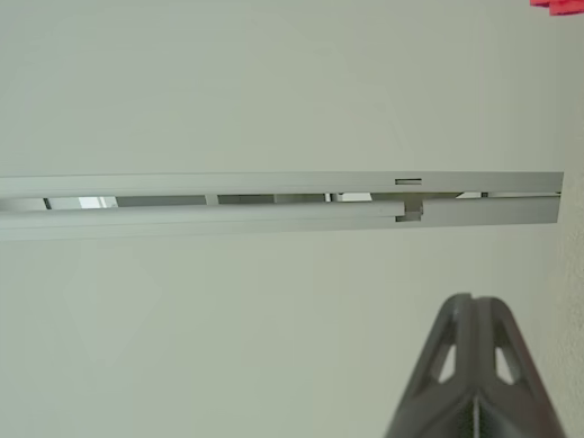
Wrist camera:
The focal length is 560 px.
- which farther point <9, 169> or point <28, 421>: point <28, 421>
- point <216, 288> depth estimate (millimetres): 739
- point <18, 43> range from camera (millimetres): 648
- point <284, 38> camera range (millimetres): 610
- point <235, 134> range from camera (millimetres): 655
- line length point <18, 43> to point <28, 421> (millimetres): 494
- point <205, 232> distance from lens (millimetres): 712
